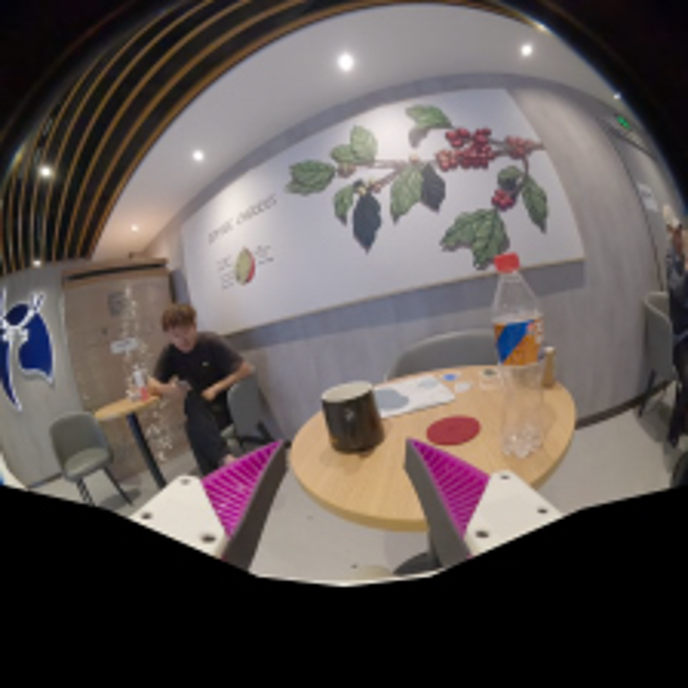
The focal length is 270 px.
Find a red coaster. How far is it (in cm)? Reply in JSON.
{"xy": [453, 428], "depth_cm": 40.0}
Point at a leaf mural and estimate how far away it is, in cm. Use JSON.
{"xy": [416, 179], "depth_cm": 123.5}
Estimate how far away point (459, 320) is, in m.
1.37
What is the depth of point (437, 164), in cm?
115.9
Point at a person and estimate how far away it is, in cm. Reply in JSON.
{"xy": [204, 382], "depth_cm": 158.4}
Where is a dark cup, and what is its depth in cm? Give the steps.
Location: (351, 416)
Endpoints: (328, 422), (376, 412)
Apparent span = sqrt((376 - 328)^2 + (422 - 412)^2) = 49 px
Actual span ≈ 7.9 cm
Depth = focal length * actual span / apparent span = 270 * 7.9 / 49 = 43.5 cm
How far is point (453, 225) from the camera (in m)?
1.23
